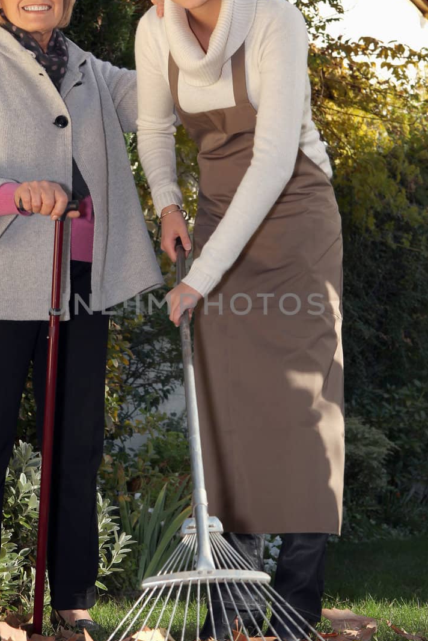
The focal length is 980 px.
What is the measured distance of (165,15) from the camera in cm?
243

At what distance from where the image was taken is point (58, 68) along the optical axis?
262cm

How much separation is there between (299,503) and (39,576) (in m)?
0.67

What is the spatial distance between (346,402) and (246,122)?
5.64 m

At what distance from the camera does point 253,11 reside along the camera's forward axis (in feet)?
7.84

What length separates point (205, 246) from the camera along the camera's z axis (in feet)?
7.51

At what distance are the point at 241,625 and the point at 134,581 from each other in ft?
6.57

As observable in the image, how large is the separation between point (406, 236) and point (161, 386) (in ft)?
9.66

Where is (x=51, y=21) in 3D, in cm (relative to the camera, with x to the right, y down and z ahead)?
(-43, -79, 259)

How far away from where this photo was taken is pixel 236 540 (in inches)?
95.8

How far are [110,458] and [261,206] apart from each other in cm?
249

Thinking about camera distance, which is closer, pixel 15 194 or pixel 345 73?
pixel 15 194

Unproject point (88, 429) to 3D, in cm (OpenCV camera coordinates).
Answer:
(-33, 29, 258)

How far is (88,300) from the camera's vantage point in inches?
101

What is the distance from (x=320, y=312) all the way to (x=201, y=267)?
351mm

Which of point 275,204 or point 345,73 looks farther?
point 345,73

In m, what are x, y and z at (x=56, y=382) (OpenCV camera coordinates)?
(-0.40, 0.16, 2.51)

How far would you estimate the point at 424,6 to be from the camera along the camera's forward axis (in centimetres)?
1080

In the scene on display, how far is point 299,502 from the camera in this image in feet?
7.65

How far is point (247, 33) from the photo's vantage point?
2387mm

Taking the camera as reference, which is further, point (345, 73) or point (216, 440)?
point (345, 73)
